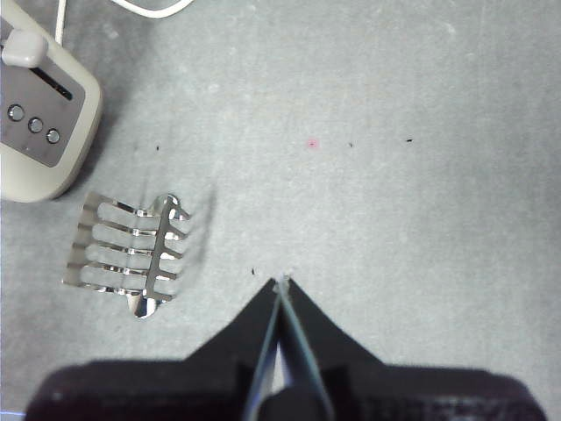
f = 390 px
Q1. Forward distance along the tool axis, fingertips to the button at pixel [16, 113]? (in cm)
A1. 20.1

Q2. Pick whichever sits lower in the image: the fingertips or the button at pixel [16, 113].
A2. the fingertips

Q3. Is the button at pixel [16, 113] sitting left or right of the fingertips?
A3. left

